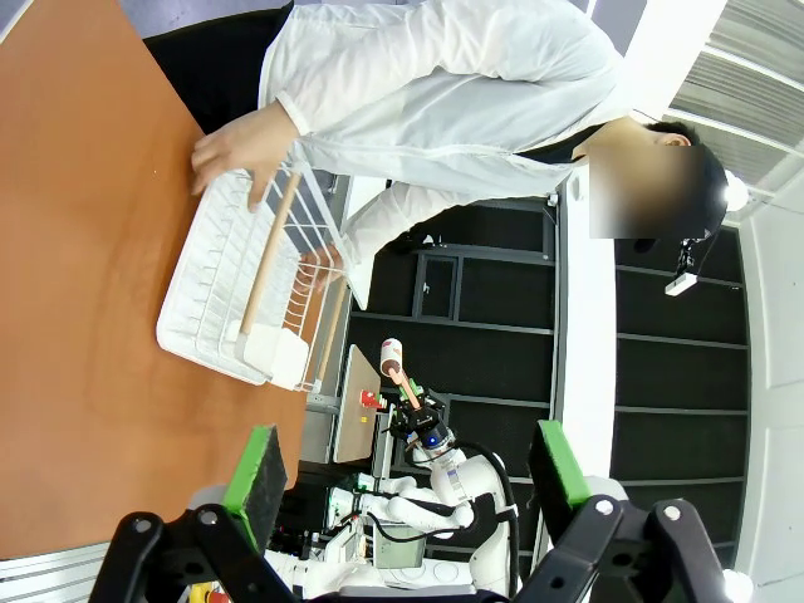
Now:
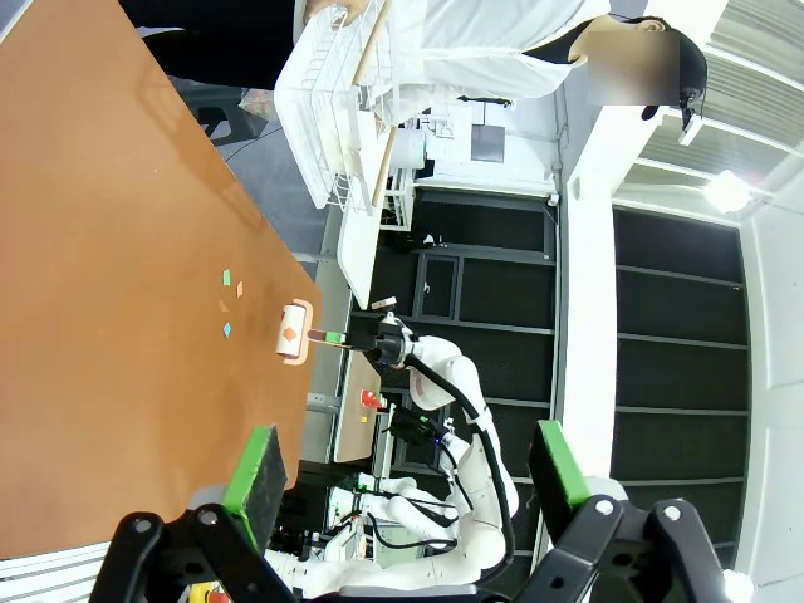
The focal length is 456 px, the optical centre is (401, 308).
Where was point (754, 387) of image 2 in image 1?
[753, 387]
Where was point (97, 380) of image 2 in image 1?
[96, 381]
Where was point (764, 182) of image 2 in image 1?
[763, 182]
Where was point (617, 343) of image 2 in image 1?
[617, 343]
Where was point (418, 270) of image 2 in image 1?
[418, 271]
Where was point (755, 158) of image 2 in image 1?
[754, 158]
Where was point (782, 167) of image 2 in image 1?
[781, 167]
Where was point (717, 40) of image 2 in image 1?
[717, 40]
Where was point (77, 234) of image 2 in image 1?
[76, 236]
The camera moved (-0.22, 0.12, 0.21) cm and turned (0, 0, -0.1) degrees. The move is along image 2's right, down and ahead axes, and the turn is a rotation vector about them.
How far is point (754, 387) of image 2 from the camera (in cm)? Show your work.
In image 1: (753, 387)
Lens distortion: too large to triangulate
Depth ≈ 286.5 cm
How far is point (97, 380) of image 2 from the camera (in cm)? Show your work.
In image 1: (96, 381)
Lens distortion: too large to triangulate
Depth ≈ 43.8 cm
